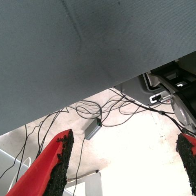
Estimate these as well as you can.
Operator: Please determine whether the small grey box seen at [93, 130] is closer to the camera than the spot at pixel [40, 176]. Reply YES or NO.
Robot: NO
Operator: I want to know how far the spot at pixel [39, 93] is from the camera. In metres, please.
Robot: Looks like 0.198 m.
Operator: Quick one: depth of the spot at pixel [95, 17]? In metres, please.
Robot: It's roughly 0.155 m from the lens.
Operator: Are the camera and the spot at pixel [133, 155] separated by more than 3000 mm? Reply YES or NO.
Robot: NO
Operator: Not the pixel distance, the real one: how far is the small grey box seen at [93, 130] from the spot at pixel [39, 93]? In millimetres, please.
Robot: Estimated: 1207 mm.
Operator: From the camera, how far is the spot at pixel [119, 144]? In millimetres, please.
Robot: Depth: 1634 mm.
